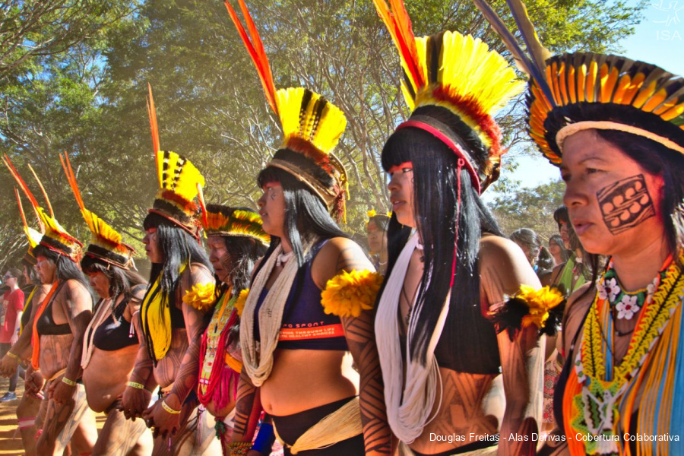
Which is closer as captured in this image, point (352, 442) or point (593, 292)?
point (593, 292)

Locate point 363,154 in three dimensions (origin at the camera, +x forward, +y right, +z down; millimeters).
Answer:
(12438, 476, -1613)

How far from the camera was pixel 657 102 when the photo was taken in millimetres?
1524

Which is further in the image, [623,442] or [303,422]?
[303,422]

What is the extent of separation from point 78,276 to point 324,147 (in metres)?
4.48

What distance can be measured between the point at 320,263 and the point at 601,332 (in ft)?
4.96

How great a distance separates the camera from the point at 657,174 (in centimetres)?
158

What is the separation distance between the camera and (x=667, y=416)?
55.0 inches

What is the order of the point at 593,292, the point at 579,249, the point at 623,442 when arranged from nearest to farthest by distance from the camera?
the point at 623,442 → the point at 593,292 → the point at 579,249

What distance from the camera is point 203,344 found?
4.06 metres

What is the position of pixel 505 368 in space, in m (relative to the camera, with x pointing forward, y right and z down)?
(1.93, 0.56, 0.48)

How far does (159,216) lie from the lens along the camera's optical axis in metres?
4.96

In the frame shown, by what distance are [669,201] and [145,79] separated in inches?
852

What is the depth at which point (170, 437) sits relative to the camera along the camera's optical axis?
4.04 m

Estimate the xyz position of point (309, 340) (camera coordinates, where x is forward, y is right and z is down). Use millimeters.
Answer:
(2826, -161, 564)

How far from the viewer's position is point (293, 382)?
9.22 ft

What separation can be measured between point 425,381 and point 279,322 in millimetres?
1040

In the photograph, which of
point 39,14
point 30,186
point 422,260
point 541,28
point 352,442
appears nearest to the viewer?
point 422,260

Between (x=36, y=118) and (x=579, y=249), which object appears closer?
(x=579, y=249)

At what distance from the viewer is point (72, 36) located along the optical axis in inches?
600

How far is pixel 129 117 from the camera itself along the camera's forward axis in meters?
21.0

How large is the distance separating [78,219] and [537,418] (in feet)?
66.5

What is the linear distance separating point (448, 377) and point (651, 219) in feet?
2.92
